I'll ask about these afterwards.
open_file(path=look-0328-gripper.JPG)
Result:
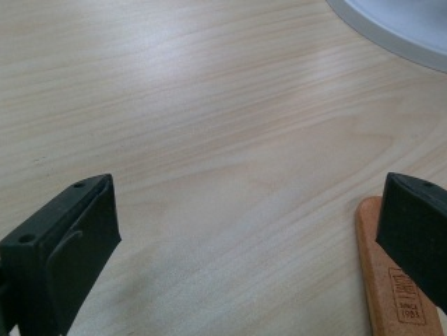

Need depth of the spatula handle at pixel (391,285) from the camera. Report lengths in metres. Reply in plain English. Relative to the camera, the spatula handle at pixel (391,285) sits at a depth of 0.122m.
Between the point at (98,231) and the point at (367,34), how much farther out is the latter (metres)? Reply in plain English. In this image, the point at (367,34) is behind the point at (98,231) by roughly 0.148m.
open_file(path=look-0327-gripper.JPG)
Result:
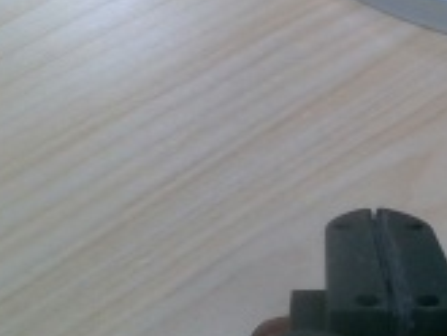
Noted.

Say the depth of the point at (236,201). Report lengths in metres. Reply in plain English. The point at (236,201) appears at a camera distance of 0.147m.
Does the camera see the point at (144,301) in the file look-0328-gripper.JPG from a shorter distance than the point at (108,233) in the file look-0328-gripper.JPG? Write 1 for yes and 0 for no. 0
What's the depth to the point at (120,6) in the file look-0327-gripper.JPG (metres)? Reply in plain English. The camera is separated from the point at (120,6) in the file look-0327-gripper.JPG by 0.189m.
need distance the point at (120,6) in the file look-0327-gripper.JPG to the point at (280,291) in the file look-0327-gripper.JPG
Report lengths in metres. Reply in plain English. In the real scene, the point at (120,6) in the file look-0327-gripper.JPG and the point at (280,291) in the file look-0327-gripper.JPG are separated by 0.104m, point to point.
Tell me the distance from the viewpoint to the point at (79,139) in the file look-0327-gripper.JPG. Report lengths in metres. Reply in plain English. The point at (79,139) in the file look-0327-gripper.JPG is at a depth of 0.163m.
